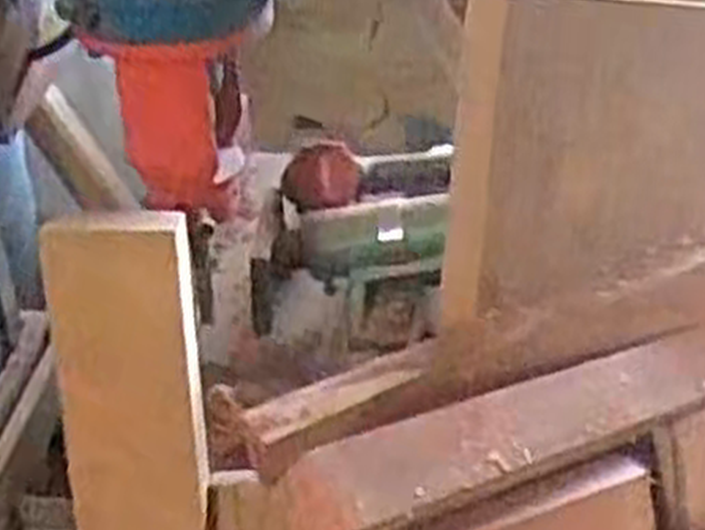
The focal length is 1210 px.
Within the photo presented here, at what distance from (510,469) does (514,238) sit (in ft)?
0.596

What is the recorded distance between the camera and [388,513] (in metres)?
0.598

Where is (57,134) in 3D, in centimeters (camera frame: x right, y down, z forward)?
(-37.6, -16.6, 156.0)

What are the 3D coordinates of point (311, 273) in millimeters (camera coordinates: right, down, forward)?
(-34, 7, 999)

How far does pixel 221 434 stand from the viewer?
88.3 centimetres

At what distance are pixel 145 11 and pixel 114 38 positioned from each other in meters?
0.029

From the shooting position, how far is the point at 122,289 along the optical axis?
2.421 feet

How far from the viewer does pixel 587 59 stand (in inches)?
30.56

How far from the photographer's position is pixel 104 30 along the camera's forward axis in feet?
2.425

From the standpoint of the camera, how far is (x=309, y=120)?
8.849 ft

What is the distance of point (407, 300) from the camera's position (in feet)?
3.283

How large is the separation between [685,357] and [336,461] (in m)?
0.268

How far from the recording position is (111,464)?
2.554 feet

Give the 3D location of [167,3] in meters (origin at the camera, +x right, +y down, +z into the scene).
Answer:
(-0.110, -0.155, 0.728)

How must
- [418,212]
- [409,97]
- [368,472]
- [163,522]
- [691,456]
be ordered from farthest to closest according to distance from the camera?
[409,97], [418,212], [163,522], [691,456], [368,472]

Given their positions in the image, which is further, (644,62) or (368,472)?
(644,62)

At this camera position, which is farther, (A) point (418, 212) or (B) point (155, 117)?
(A) point (418, 212)

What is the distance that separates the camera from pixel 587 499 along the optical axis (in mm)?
660

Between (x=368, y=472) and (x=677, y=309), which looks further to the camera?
(x=677, y=309)

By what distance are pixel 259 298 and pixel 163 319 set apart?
0.888 feet

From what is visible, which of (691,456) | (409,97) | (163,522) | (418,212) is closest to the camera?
(691,456)

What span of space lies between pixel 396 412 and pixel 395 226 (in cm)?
29.3

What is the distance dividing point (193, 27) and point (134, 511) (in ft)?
1.021
